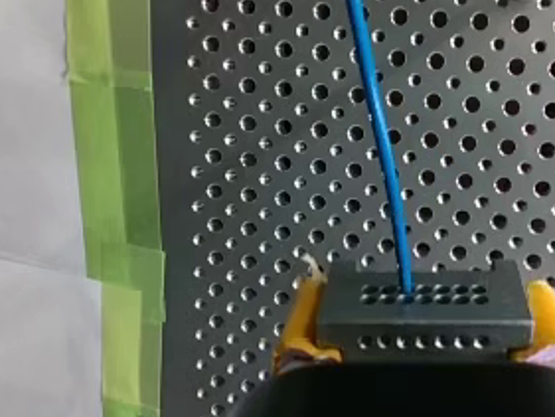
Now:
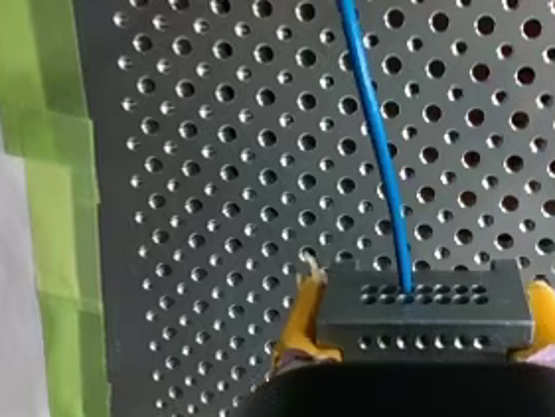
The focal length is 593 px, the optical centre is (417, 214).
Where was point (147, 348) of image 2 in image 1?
out of view
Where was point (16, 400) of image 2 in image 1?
out of view
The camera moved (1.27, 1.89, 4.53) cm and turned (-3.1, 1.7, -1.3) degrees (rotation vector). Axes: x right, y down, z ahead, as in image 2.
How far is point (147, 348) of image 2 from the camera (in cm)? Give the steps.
In image 1: out of view, so can't triangulate
Depth by eye: about 34.6 cm
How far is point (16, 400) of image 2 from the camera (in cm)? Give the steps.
In image 1: out of view, so can't triangulate
Depth by eye: about 37.9 cm
